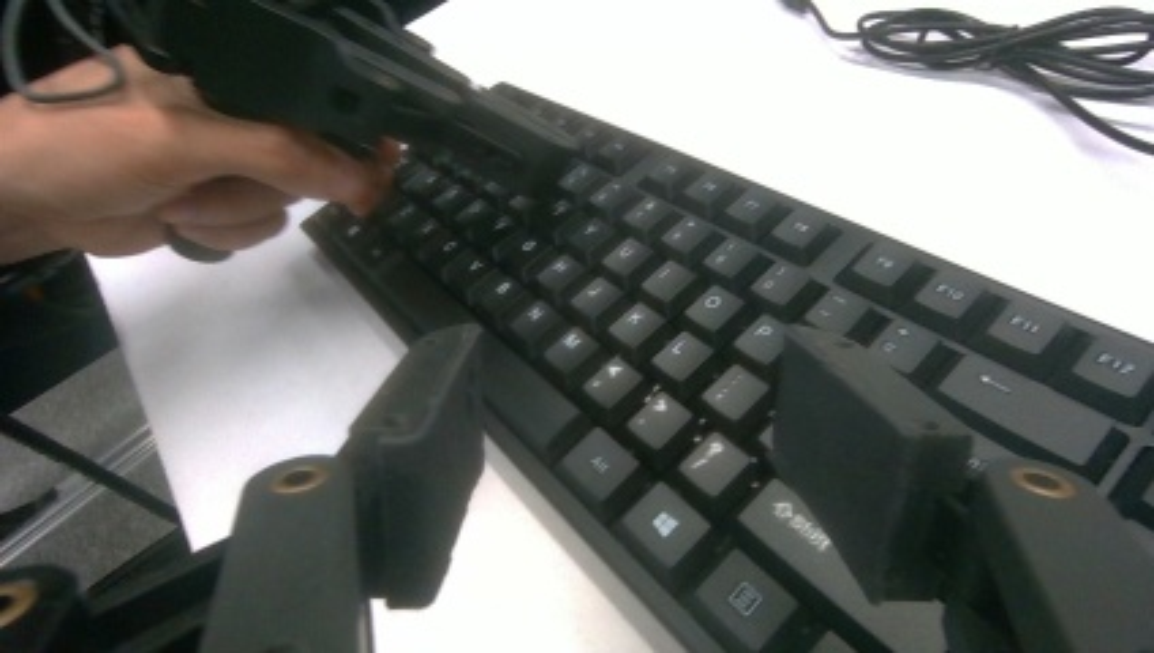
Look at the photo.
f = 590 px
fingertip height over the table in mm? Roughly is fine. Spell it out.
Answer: sixty-eight millimetres
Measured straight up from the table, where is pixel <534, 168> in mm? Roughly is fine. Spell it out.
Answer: forty-seven millimetres
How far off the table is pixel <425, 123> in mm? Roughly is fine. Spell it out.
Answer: seventy-three millimetres
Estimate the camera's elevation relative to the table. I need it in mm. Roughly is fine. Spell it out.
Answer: one hundred fifty-nine millimetres
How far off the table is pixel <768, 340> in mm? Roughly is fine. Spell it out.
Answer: nineteen millimetres
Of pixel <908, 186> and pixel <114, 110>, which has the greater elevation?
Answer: pixel <114, 110>
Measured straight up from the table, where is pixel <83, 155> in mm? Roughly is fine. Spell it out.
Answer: ninety-seven millimetres
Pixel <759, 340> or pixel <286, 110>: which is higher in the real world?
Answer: pixel <286, 110>
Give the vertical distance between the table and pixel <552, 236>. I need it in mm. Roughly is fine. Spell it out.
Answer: sixteen millimetres
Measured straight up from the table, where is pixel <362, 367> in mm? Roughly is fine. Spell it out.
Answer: zero millimetres
